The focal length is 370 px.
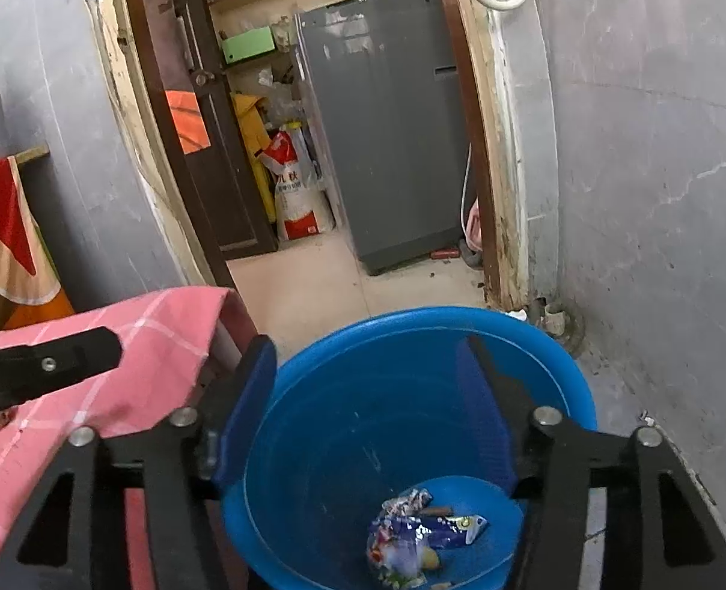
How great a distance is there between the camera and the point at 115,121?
53.5cm

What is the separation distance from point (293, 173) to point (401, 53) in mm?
763

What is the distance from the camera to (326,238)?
1567 mm

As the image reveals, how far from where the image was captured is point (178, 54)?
109.3cm

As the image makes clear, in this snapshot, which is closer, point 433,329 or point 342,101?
point 433,329

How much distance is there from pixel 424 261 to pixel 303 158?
712mm

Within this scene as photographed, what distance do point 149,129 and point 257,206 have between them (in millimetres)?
912

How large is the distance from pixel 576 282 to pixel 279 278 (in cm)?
102.2

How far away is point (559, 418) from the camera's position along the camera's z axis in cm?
7.2

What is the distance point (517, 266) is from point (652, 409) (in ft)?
1.524

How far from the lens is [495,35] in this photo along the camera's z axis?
0.544 m

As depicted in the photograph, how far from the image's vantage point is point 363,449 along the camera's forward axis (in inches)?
15.53

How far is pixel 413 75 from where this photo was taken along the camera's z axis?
0.900 meters

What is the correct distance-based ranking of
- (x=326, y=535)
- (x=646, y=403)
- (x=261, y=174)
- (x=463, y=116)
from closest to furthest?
(x=326, y=535)
(x=646, y=403)
(x=463, y=116)
(x=261, y=174)

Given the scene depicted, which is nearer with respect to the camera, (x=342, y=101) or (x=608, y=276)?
(x=608, y=276)

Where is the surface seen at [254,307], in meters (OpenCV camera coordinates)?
(-0.374, 0.049, 1.241)

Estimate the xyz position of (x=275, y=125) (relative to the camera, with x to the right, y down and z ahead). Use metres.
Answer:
(-0.397, -0.754, 1.499)

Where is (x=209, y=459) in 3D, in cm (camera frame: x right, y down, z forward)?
(-3.0, 3.4, 6.5)

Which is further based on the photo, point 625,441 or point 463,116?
point 463,116

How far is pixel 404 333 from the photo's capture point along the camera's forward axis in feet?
1.111

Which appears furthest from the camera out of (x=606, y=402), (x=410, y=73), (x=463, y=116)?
(x=463, y=116)

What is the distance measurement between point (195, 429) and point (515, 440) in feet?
0.223

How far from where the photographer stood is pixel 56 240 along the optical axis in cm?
62.3
